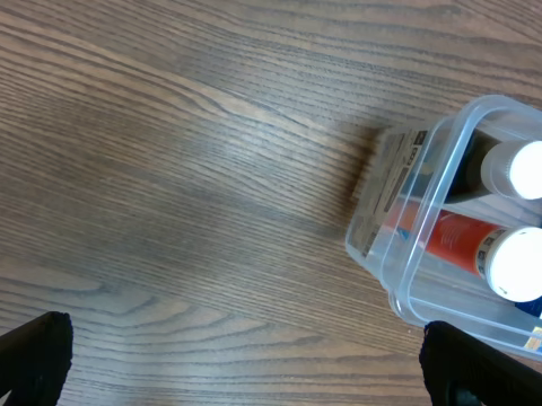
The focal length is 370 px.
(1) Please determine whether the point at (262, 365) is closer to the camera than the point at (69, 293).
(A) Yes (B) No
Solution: B
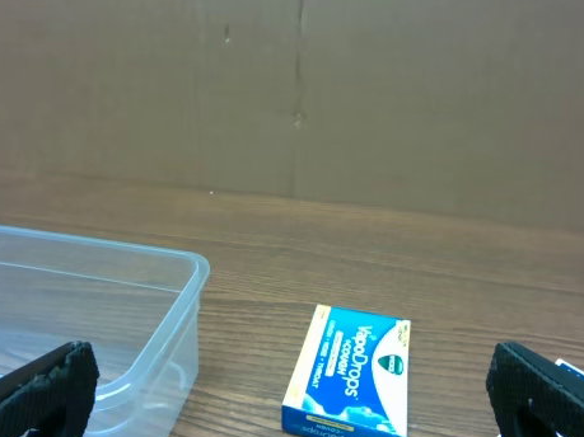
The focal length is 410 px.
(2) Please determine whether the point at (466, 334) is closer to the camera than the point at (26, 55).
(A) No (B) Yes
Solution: B
